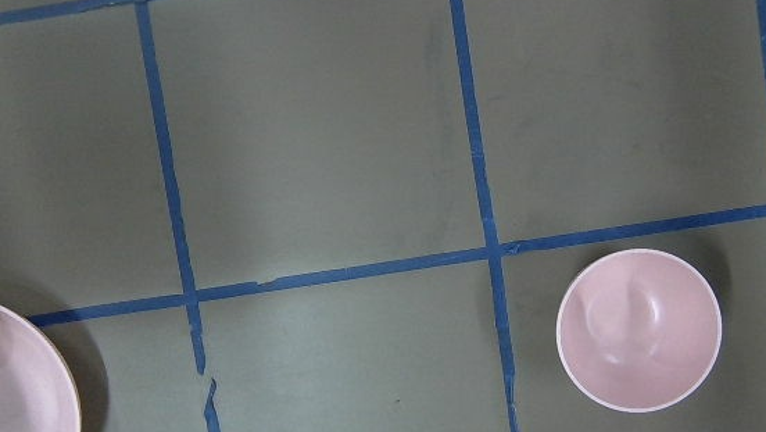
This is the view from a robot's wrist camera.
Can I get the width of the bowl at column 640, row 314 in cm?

11.8 centimetres

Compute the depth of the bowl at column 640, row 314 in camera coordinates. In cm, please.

51.4 centimetres

